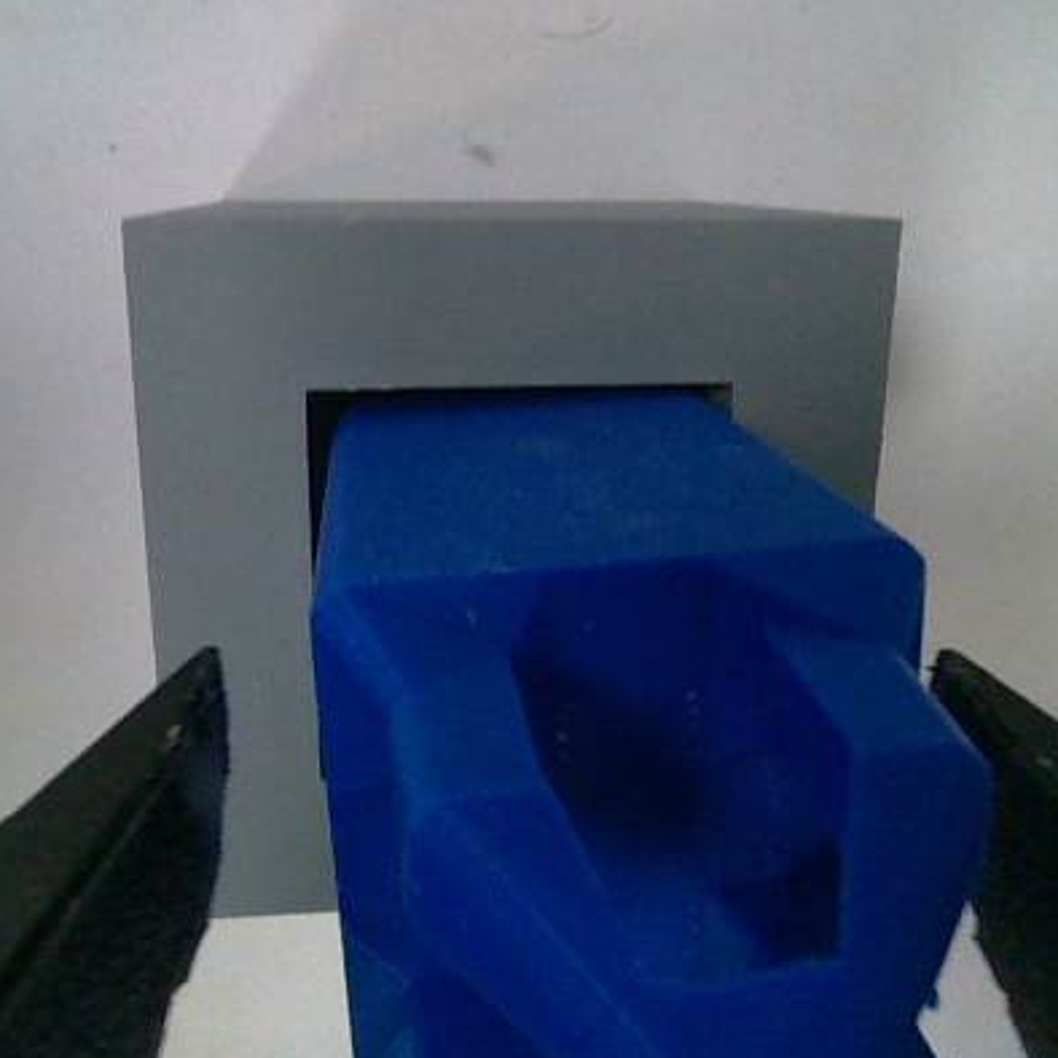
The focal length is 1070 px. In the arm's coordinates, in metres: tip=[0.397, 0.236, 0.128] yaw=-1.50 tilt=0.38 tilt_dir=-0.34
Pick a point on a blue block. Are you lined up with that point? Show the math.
Blue block: at (661, 801)
Spot straight below the gripper: (552, 676)
Error right in the image ~ 0.003 m
Error up in the image ~ -0.002 m
Image right, in the arm's axes = (cos(yaw), sin(yaw)) = (cos(-1.50), sin(-1.50)) = (0.071, -0.997)
Image up, in the arm's axes = (-sin(yaw), cos(yaw)) = (0.997, 0.071)
Move = error right * image right + error up * image up = 0.003 * (0.071, -0.997) + (-0.002) * (0.997, 0.071) = (-0.002, -0.003) m
Target = tip + move = (0.397, 0.236) + (-0.002, -0.003) = (0.395, 0.233) m
Distance to move = sqrt((-0.002)**2 + (-0.003)**2) = 0.004 m
Lined up (within 0.02 m)? 0.004 < 0.02, so yes
